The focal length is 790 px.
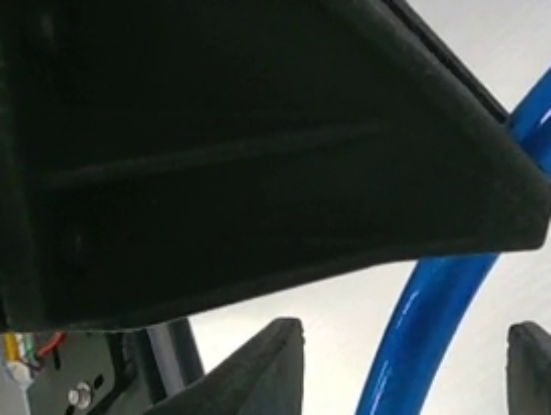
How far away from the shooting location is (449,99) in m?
0.110

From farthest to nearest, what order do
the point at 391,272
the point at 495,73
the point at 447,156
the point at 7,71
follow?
the point at 391,272
the point at 495,73
the point at 447,156
the point at 7,71

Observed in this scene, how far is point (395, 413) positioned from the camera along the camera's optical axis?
145 millimetres

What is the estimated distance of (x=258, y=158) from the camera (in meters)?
0.111

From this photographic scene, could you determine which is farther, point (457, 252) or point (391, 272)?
point (391, 272)

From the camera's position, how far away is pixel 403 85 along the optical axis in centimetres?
10.8

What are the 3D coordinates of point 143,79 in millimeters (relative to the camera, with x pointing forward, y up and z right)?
(104, 16, -16)

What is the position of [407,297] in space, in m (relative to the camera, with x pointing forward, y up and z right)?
(0.142, -0.016, 0.024)

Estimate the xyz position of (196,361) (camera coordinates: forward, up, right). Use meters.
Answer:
(0.392, -0.075, -0.037)

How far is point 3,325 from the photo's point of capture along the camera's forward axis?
0.107 metres

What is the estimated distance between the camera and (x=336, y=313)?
1.043 ft

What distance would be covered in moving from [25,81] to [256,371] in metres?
0.049

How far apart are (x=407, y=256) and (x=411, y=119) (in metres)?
0.024

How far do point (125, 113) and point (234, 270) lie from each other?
28 millimetres

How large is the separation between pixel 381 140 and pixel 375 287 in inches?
7.75

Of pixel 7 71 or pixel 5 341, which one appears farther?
pixel 5 341

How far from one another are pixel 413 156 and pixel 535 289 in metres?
0.153

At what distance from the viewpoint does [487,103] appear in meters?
0.123

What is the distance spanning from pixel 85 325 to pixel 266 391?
2.7cm

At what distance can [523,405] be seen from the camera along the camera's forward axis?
0.406ft

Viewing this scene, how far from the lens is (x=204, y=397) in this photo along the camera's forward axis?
0.106m

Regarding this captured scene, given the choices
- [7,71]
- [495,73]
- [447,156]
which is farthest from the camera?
[495,73]

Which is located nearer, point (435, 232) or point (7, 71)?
point (7, 71)
